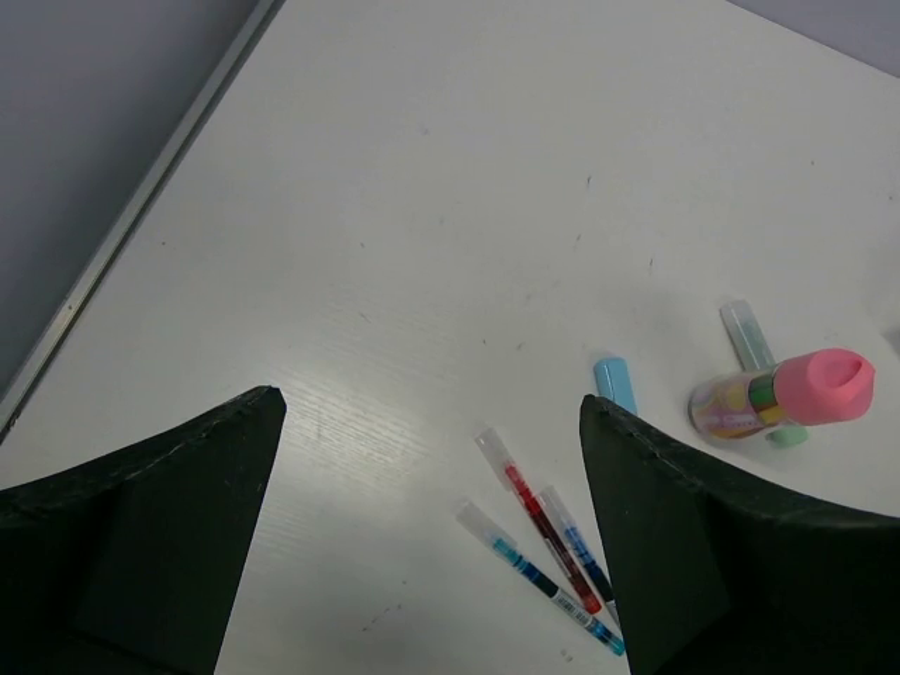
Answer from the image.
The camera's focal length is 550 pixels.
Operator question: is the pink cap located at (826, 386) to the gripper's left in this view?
no

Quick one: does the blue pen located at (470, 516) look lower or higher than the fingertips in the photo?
lower

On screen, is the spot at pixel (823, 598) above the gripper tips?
no

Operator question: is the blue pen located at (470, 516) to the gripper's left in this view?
no

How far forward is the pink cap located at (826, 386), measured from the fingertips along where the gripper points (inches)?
4 in

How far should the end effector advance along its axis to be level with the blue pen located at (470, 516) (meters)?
0.06 m

